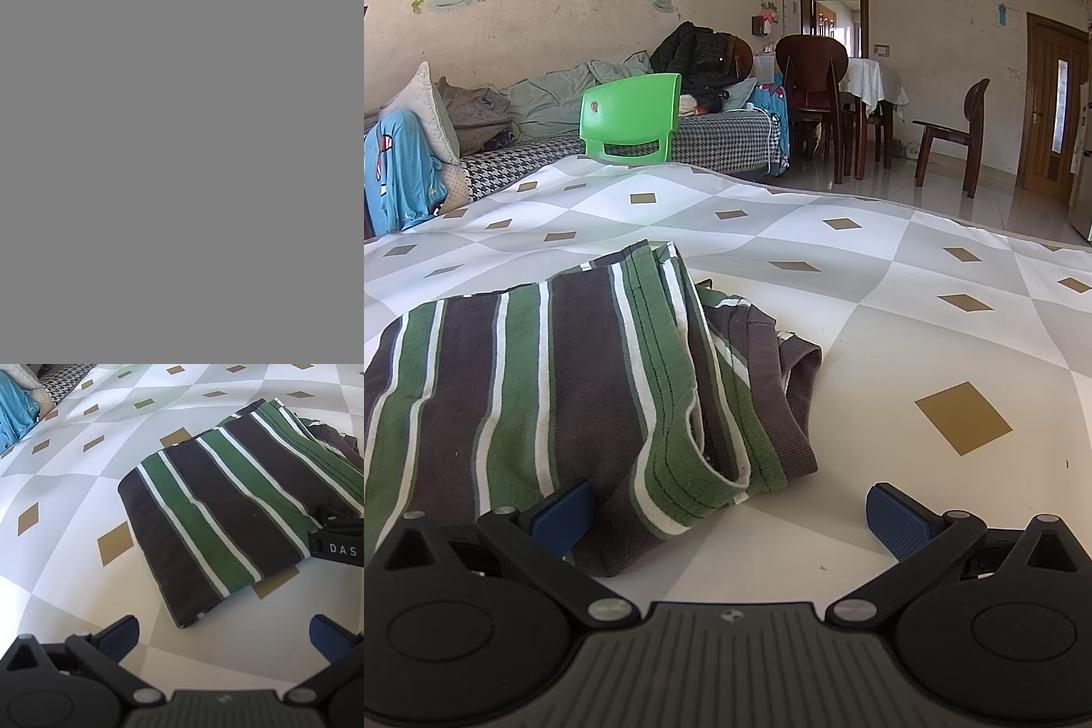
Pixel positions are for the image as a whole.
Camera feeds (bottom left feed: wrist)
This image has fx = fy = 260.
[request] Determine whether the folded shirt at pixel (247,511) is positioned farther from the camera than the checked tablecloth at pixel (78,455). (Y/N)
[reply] N
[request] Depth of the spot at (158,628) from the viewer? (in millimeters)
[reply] 226 mm
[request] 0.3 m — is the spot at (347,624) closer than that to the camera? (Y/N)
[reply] Y
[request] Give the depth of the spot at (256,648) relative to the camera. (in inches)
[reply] 7.4 in
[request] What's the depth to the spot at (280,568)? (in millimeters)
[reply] 207 mm
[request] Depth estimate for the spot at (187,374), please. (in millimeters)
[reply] 600 mm
